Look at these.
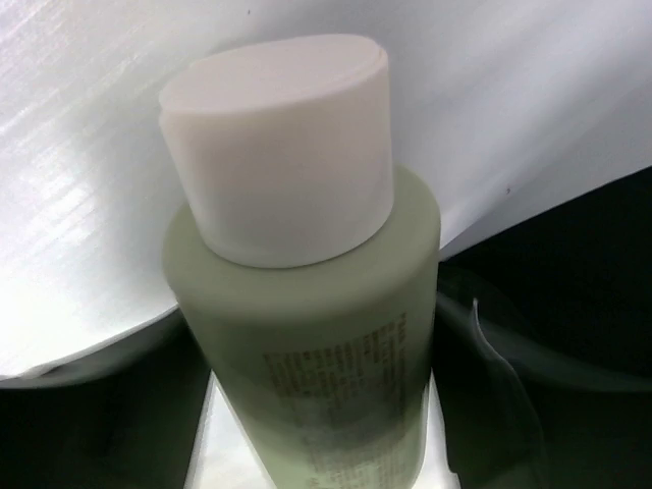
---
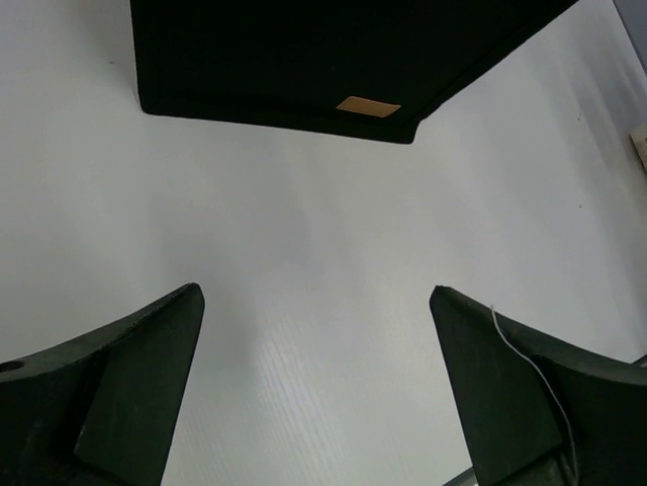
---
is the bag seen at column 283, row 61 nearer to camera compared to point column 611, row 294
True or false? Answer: true
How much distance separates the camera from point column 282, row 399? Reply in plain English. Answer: It's roughly 0.308 m from the lens.
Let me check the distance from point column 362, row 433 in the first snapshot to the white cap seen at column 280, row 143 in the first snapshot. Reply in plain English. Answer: Close to 0.081 m.
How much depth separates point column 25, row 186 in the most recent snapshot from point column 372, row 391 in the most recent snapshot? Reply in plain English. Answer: Around 0.054 m, I think.
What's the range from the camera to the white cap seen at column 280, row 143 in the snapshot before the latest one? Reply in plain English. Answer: Looks like 0.068 m.
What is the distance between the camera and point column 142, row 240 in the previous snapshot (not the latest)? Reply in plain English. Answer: Around 0.127 m.
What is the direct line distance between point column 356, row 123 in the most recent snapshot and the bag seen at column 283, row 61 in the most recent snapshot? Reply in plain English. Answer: Approximately 0.112 m.
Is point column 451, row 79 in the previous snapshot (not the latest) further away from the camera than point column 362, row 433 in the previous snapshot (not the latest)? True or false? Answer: true
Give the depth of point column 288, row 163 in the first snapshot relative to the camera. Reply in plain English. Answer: It's roughly 0.070 m from the lens.
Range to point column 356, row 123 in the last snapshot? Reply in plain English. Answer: Around 0.370 m.
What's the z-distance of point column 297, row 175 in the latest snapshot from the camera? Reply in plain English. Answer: Somewhere near 0.352 m.
